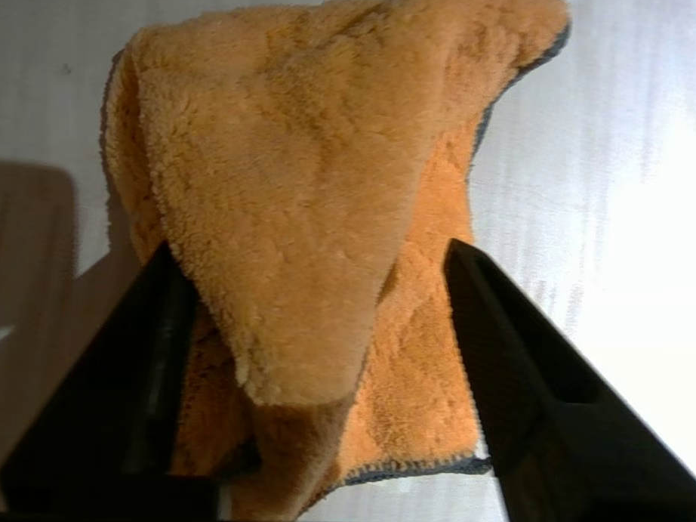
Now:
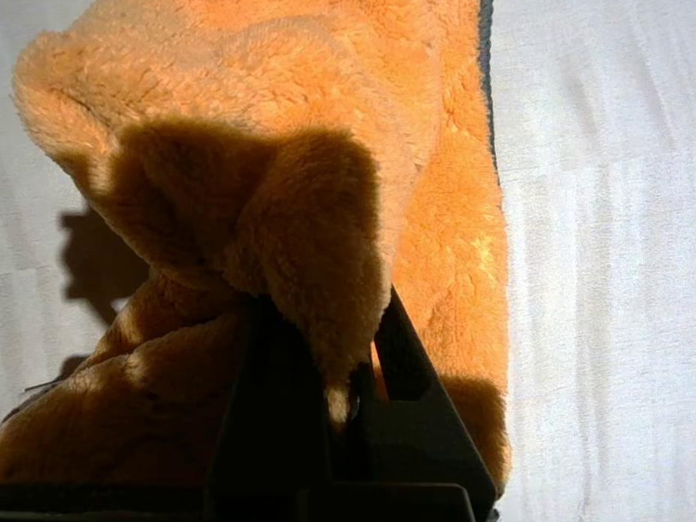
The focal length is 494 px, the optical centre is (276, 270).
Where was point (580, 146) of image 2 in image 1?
out of view
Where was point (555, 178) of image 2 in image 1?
out of view
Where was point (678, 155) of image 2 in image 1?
out of view
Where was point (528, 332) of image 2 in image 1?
out of view
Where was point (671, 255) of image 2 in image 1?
out of view
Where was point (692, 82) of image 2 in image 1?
out of view
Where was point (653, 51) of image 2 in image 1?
out of view
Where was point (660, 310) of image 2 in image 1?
out of view
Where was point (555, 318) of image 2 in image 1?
out of view
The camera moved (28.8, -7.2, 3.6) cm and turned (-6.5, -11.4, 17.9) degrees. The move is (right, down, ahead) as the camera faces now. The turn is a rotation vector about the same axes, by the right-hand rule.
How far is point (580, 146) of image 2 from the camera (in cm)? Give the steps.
Match in image 1: out of view, so can't triangulate
Depth ≈ 14.8 cm
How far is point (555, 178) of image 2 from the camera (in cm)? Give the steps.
Match in image 1: out of view, so can't triangulate
Depth ≈ 14.8 cm
